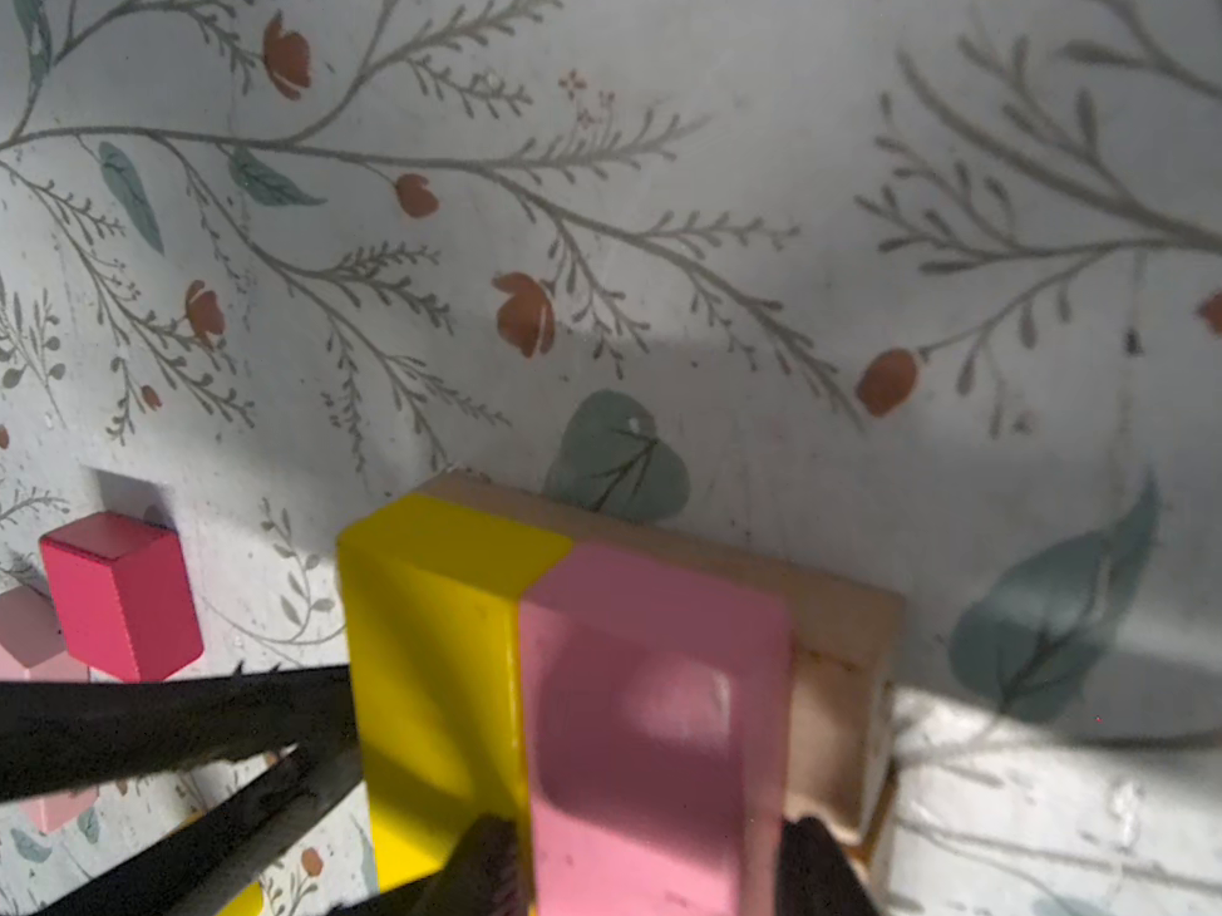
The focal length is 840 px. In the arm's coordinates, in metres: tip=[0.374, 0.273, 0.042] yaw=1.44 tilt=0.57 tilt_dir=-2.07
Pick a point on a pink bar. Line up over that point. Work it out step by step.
Pink bar: pixel (654, 648)
Where the gripper would land: (647, 853)
Offset right in the image: about 0.001 m
Offset up in the image: about 0.025 m
Image right, in the arm's axes = (cos(yaw), sin(yaw)) = (cos(1.44), sin(1.44)) = (0.130, 0.991)
Image up, in the arm's axes = (-sin(yaw), cos(yaw)) = (-0.991, 0.130)
Move = offset right * image right + offset up * image up = 0.001 * (0.130, 0.991) + 0.025 * (-0.991, 0.130) = (-0.025, 0.004) m
New position = tip + move = (0.374, 0.273) + (-0.025, 0.004) = (0.349, 0.277) m
Length of the move = sqrt((-0.025)^2 + 0.004^2) = 0.025 m
Already lined up (within 0.02 m)? 0.025 >= 0.02, so no
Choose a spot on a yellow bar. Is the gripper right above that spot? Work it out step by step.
Yellow bar: pixel (444, 565)
Where the gripper would land: (647, 853)
Offset right in the image: about -0.031 m
Offset up in the image: about 0.025 m
Image right, in the arm's axes = (cos(yaw), sin(yaw)) = (cos(1.44), sin(1.44)) = (0.130, 0.991)
Image up, in the arm's axes = (-sin(yaw), cos(yaw)) = (-0.991, 0.130)
Move = offset right * image right + offset up * image up = -0.031 * (0.130, 0.991) + 0.025 * (-0.991, 0.130) = (-0.029, -0.027) m
New position = tip + move = (0.374, 0.273) + (-0.029, -0.027) = (0.345, 0.246) m
Length of the move = sqrt((-0.029)^2 + (-0.027)^2) = 0.040 m
Lined up (within 0.02 m)? 0.040 >= 0.02, so no
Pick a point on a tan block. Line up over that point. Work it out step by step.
Tan block: pixel (846, 616)
Where the gripper would land: (647, 853)
Offset right in the image: about 0.014 m
Offset up in the image: about 0.021 m
Image right, in the arm's axes = (cos(yaw), sin(yaw)) = (cos(1.44), sin(1.44)) = (0.130, 0.991)
Image up, in the arm's axes = (-sin(yaw), cos(yaw)) = (-0.991, 0.130)
Move = offset right * image right + offset up * image up = 0.014 * (0.130, 0.991) + 0.021 * (-0.991, 0.130) = (-0.019, 0.017) m
New position = tip + move = (0.374, 0.273) + (-0.019, 0.017) = (0.355, 0.290) m
Length of the move = sqrt((-0.019)^2 + 0.017^2) = 0.025 m
Already lined up (within 0.02 m)? 0.025 >= 0.02, so no
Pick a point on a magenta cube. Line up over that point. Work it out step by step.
Magenta cube: pixel (118, 575)
Where the gripper would land: (647, 853)
Offset right in the image: about -0.138 m
Offset up in the image: about -0.011 m (measured in the arm's xy plane; from this camera angle, the point appears above the landing spot)
Image right, in the arm's axes = (cos(yaw), sin(yaw)) = (cos(1.44), sin(1.44)) = (0.130, 0.991)
Image up, in the arm's axes = (-sin(yaw), cos(yaw)) = (-0.991, 0.130)
Move = offset right * image right + offset up * image up = -0.138 * (0.130, 0.991) + (-0.011) * (-0.991, 0.130) = (-0.007, -0.138) m
New position = tip + move = (0.374, 0.273) + (-0.007, -0.138) = (0.367, 0.135) m
Length of the move = sqrt((-0.007)^2 + (-0.138)^2) = 0.138 m
Already lined up (within 0.02 m)? 0.138 >= 0.02, so no
